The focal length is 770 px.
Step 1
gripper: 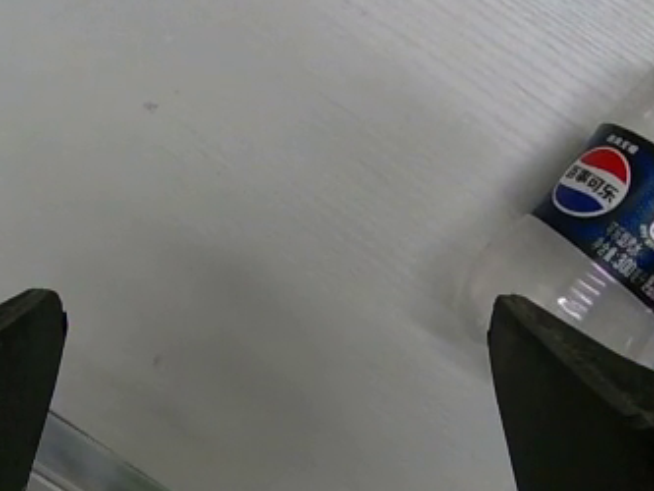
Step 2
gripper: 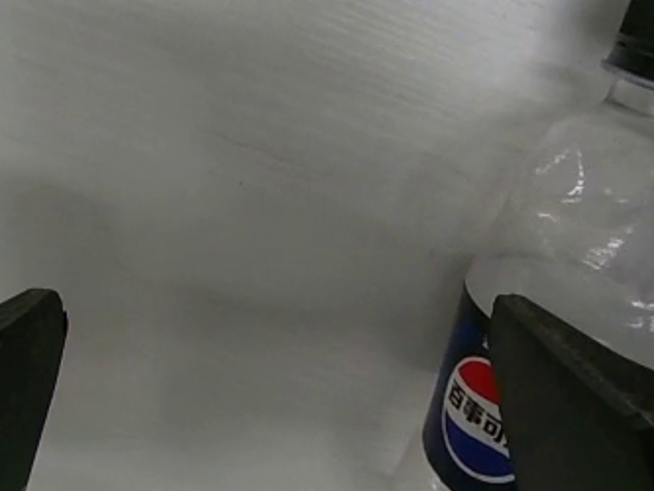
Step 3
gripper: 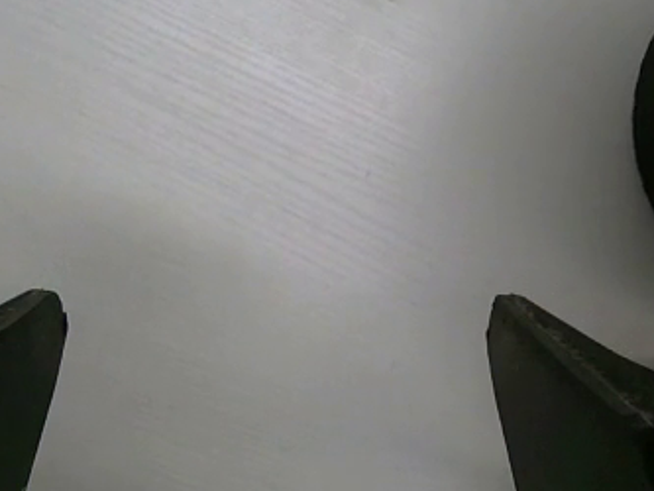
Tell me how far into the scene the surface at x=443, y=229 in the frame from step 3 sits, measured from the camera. Depth: 38 cm.
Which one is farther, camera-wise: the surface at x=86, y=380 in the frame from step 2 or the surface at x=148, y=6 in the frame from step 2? The surface at x=86, y=380 in the frame from step 2 is further away.
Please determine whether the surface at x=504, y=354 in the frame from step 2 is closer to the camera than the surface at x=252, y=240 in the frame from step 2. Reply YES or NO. YES
